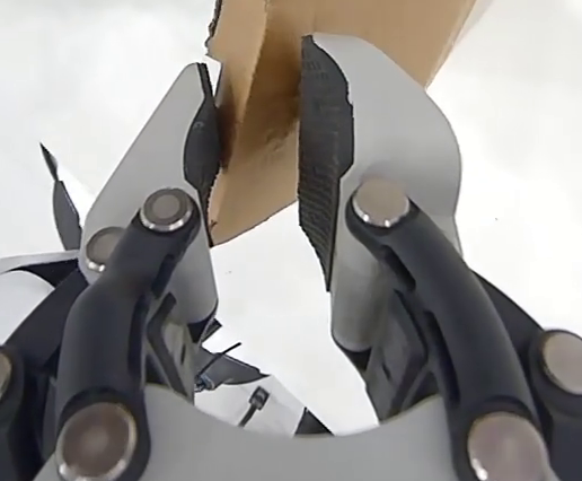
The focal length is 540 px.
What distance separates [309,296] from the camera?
38.2cm

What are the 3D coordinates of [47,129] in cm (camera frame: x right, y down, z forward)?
(-18.8, -8.1, 41.0)

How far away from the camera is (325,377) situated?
0.425 metres

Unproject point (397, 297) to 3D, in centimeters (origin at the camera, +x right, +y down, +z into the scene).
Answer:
(1.6, 0.9, 8.9)

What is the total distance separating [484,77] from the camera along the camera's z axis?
0.237 metres

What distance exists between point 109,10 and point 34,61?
0.093m

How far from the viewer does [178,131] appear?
0.334 feet

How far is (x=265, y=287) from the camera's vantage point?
1.306 feet

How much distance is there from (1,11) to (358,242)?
0.379 m

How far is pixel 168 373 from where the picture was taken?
8.5 centimetres

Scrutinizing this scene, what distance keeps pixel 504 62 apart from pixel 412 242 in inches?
7.05

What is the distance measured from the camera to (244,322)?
434 mm

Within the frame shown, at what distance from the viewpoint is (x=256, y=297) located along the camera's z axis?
409mm

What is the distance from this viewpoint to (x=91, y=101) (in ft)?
1.210

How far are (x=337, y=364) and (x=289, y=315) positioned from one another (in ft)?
0.155

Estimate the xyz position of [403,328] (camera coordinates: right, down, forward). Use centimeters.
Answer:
(1.6, 1.3, 9.0)

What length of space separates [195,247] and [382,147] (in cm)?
3.4
